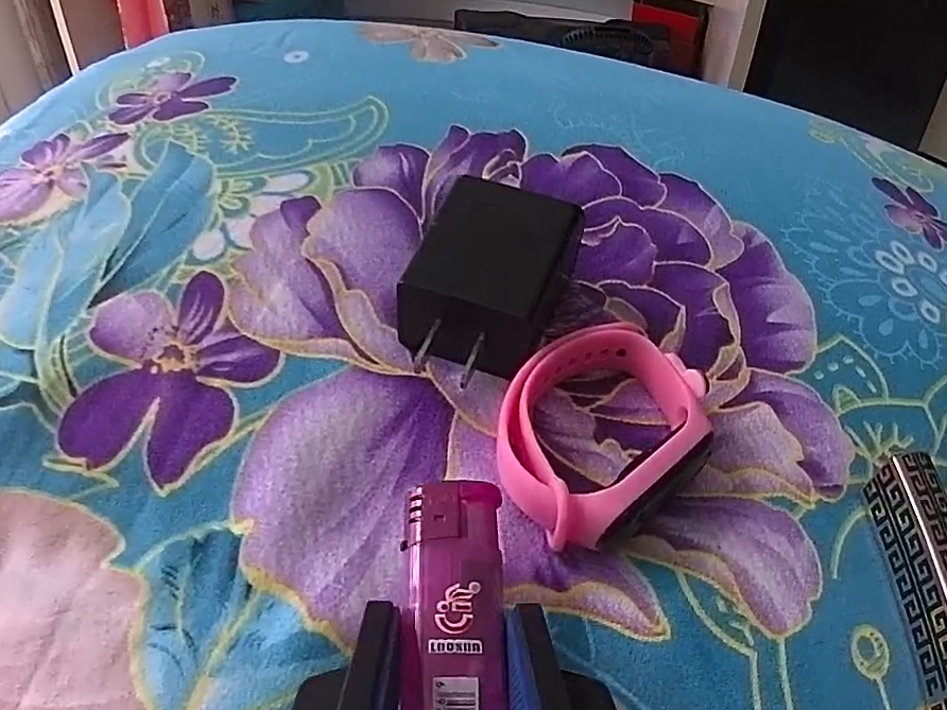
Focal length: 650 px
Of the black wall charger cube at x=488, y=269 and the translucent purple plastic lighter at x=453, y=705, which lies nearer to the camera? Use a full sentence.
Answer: Of the black wall charger cube at x=488, y=269 and the translucent purple plastic lighter at x=453, y=705, nearest the camera position is the translucent purple plastic lighter.
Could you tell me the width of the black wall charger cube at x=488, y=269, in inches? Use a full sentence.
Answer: To fit around the black wall charger cube at x=488, y=269, the fingers should spread 1.6 in.
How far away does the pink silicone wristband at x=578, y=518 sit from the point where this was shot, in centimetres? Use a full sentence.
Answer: The pink silicone wristband at x=578, y=518 sits 13.8 cm from the camera.
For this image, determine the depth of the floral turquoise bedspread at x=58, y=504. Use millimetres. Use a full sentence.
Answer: The camera is separated from the floral turquoise bedspread at x=58, y=504 by 150 mm.
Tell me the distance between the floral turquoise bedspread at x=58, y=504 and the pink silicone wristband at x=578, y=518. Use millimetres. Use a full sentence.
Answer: The floral turquoise bedspread at x=58, y=504 and the pink silicone wristband at x=578, y=518 sit about 131 mm from each other.
